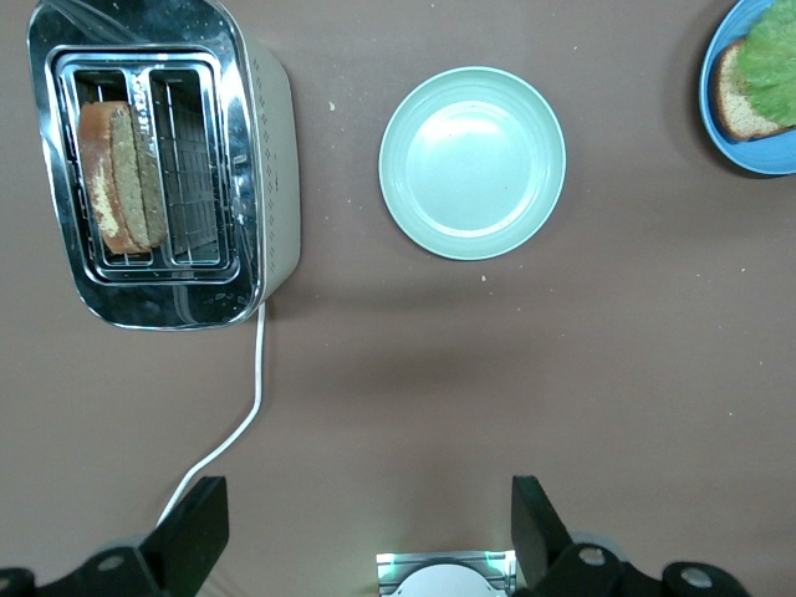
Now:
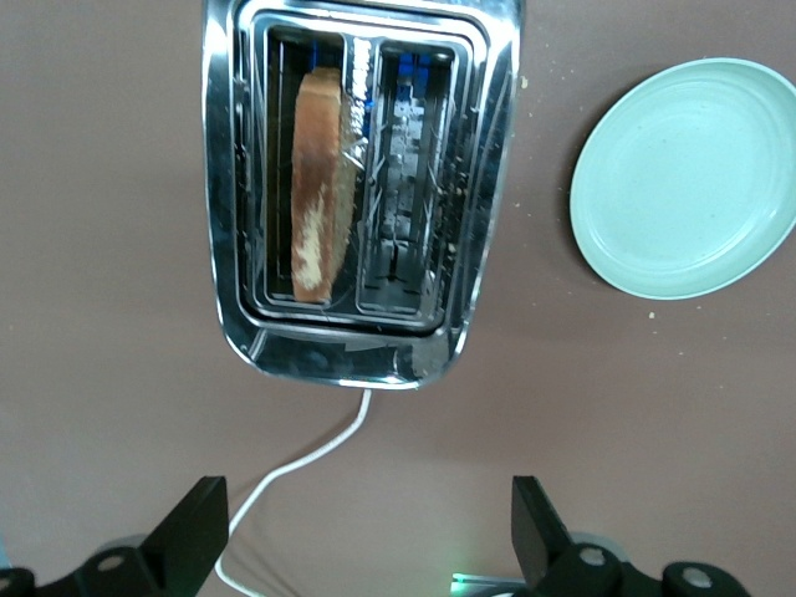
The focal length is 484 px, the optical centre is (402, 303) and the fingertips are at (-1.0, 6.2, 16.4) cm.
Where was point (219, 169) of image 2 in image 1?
[56, 171]
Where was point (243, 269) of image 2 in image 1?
[85, 244]
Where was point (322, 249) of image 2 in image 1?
[111, 203]
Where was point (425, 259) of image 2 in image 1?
[213, 219]
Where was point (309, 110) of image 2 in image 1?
[88, 113]
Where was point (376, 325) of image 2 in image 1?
[189, 272]
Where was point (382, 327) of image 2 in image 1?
[194, 274]
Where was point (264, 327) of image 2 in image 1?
[107, 286]
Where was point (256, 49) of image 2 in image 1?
[68, 86]
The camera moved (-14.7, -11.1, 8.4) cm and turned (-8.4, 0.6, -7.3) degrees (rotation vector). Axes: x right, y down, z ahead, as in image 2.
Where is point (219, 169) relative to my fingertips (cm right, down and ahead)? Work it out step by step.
Same point in image 1: (56, 171)
Lens distortion: small
Corrected for the turn = (56, 171) rotated by (8.4, -0.6, 7.3) degrees = (53, 42)
Parallax in x = 53 - 219 = -166 px
Pixels from centre = 53 - 402 = -349 px
Depth = (focal length × move right - pixels from centre × move ahead) / parallax = (484 × (-14.7) - (-349) × 8.4) / (-166) = (-7114.8 - (-2931.6)) / (-166) = -4183.2 / (-166) = 25.2 cm
Right of the camera = (x - centre x) × depth / focal length = (219 - 402) × 25.2 / 484 = -9.5 cm
Down from the camera = (y - centre y) × depth / focal length = (169 - 303) × 25.2 / 484 = -7.0 cm
From the fingertips = (right, down, depth) - fingertips = (-9.5, -7.0, 25.2) - (-1.0, 6.2, 16.4) = (-8.5, -13.2, 8.8) cm
Between the fingers? no
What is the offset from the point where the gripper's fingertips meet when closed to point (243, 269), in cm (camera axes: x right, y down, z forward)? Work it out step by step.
Same point in image 1: (85, 244)
Lens distortion: small
Corrected for the turn = (85, 244) rotated by (8.4, -0.6, 7.3) degrees = (81, 127)
Parallax in x = 81 - 243 = -162 px
Pixels from centre = 81 - 402 = -321 px
Depth = (focal length × move right - pixels from centre × move ahead) / parallax = (484 × (-14.7) - (-321) × 8.4) / (-162) = (-7114.8 - (-2696.4)) / (-162) = -4418.4 / (-162) = 27.3 cm
Right of the camera = (x - centre x) × depth / focal length = (243 - 402) × 27.3 / 484 = -9.0 cm
Down from the camera = (y - centre y) × depth / focal length = (269 - 303) × 27.3 / 484 = -1.9 cm
From the fingertips = (right, down, depth) - fingertips = (-9.0, -1.9, 27.3) - (-1.0, 6.2, 16.4) = (-8.0, -8.1, 10.9) cm
Between the fingers? no
